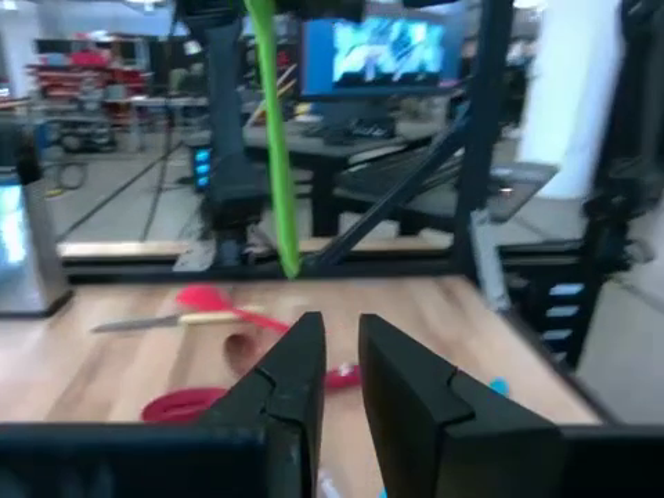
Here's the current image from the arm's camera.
| the spot at column 659, row 350 to the spot at column 476, row 305 depth separation (mm) | 1423 |
| the spot at column 616, row 210 to the spot at column 154, row 299 depth separation (mm) | 107 |
| the spot at column 323, row 78 to the spot at column 311, row 389 depth separation (mm) | 878 |
| the spot at column 159, row 287 distance from viewpoint (mm) | 644 |
